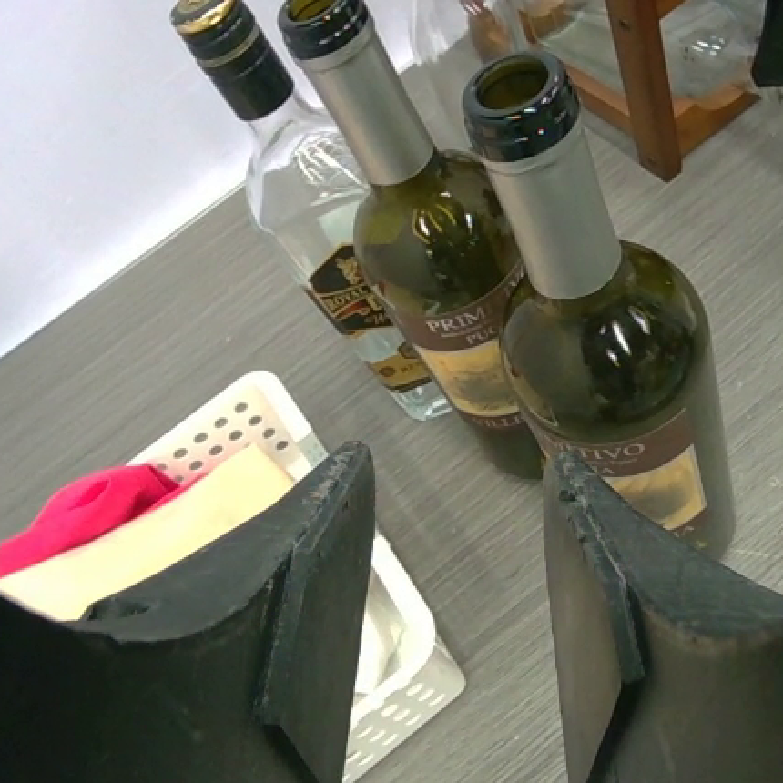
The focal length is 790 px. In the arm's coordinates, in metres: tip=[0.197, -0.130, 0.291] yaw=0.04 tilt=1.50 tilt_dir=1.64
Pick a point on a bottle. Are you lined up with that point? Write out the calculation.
Bottle: at (437, 255)
Going straight down, the gripper lands at: (656, 736)
Gap right in the image: about -0.038 m
Gap up in the image: about 0.140 m
Image right, in the arm's axes = (cos(yaw), sin(yaw)) = (cos(0.04), sin(0.04)) = (0.999, 0.040)
Image up, in the arm's axes = (-sin(yaw), cos(yaw)) = (-0.040, 0.999)
Move = gap right * image right + gap up * image up = -0.038 * (0.999, 0.040) + 0.140 * (-0.040, 0.999) = (-0.044, 0.138) m
Target = tip + move = (0.197, -0.130) + (-0.044, 0.138) = (0.153, 0.008) m
Length of the move = sqrt((-0.044)^2 + 0.138^2) = 0.145 m
Lined up (within 0.02 m)? 0.145 >= 0.02, so no
